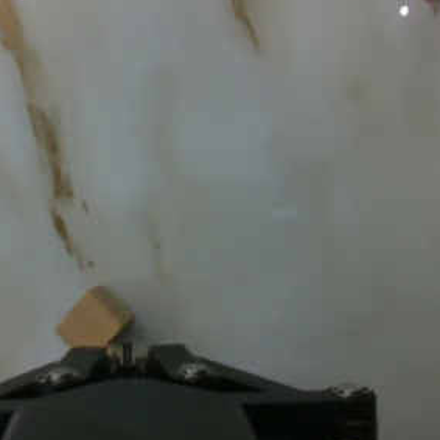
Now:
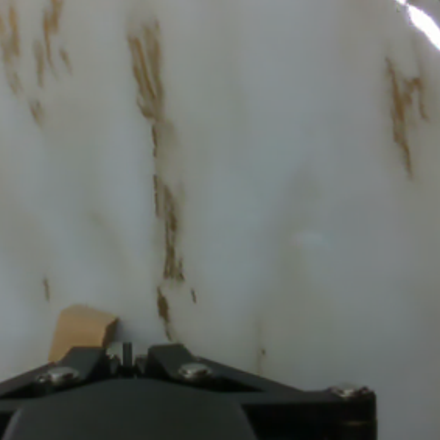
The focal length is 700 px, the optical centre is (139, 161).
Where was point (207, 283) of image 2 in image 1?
[95, 192]
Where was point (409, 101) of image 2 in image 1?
out of view
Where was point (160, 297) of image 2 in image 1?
[56, 217]
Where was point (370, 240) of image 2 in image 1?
[235, 115]
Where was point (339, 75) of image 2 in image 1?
out of view
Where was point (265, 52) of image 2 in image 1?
out of view
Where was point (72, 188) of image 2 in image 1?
out of view
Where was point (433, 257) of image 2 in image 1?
[295, 118]
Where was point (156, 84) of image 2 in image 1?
[10, 16]
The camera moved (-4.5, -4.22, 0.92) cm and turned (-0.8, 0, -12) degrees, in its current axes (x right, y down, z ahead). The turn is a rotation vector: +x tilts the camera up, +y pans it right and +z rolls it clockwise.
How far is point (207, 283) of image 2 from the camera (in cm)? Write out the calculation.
Match in image 1: (95, 192)
Lens distortion: small
Without the rotation = (95, 192) rotated by (0.8, 0, 12) degrees = (91, 172)
Disparity in x = 91 − 207 = -116 px
Pixels from centre = 91 − 139 = -48 px
Depth = (focal length × move right − pixels from centre × move ahead) ÷ disparity = (700 × (-4.5) − (-48) × 0.92) ÷ (-116) = (-3150 − (-44.16)) ÷ (-116) = -3105.84 ÷ (-116) = 26.8 cm
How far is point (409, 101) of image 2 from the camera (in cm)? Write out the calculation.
Match in image 1: out of view, so can't triangulate
Depth ≈ 26.0 cm
